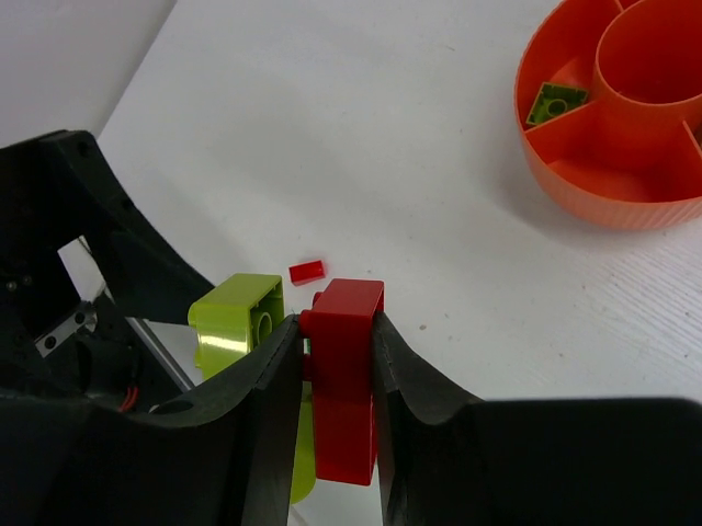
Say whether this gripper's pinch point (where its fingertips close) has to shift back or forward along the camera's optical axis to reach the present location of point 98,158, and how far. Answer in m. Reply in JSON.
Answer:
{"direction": "forward", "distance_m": 0.061}

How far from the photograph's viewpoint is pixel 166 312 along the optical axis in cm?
22.9

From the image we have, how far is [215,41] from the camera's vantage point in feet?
1.735

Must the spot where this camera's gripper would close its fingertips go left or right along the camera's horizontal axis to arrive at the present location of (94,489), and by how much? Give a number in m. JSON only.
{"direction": "left", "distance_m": 0.016}

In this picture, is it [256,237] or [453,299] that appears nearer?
[453,299]

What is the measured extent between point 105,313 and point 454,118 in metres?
0.464

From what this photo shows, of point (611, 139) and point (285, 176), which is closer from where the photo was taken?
point (611, 139)

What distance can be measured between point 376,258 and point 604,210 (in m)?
0.191

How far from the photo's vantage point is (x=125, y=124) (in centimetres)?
58.2

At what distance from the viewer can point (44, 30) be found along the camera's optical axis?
0.507 m

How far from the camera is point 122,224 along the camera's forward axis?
0.680ft

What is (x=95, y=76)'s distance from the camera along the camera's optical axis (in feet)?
1.878

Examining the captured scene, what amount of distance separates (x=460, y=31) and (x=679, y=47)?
0.199 meters

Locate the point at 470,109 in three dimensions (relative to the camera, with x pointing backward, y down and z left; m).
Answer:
(-0.375, -0.137, -0.101)

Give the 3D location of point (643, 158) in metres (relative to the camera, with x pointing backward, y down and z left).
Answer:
(-0.264, -0.066, -0.179)

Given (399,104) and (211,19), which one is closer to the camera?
(399,104)

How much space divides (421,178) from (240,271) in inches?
8.31

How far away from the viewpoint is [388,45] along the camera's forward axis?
1.376 ft

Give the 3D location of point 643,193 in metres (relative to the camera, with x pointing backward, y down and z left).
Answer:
(-0.289, -0.049, -0.195)

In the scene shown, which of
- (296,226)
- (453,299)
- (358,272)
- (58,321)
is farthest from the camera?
(296,226)

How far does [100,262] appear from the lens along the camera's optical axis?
22.3cm

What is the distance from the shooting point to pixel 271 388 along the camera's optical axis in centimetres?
8.7

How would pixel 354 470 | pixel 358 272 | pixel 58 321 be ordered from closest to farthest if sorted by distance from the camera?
pixel 354 470 → pixel 58 321 → pixel 358 272

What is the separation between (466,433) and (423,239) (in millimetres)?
346

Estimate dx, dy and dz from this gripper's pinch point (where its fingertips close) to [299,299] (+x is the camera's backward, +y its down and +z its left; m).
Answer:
(-0.272, 0.013, 0.046)

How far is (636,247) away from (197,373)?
0.421 meters

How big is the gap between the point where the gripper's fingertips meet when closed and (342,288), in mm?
12
